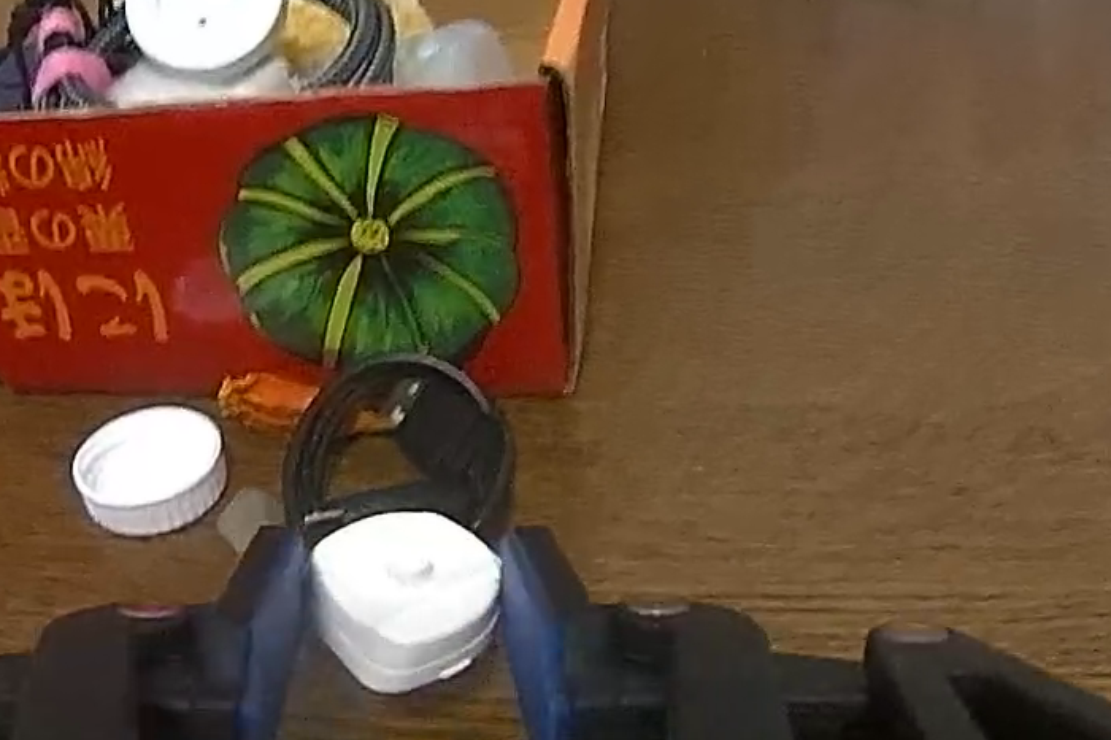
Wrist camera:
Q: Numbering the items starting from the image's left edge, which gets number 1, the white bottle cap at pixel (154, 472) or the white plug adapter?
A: the white bottle cap
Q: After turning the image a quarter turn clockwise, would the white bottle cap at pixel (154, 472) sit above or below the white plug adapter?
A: above
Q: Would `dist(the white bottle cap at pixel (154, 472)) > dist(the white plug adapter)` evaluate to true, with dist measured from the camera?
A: yes
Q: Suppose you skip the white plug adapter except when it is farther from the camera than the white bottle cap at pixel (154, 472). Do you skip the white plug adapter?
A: yes
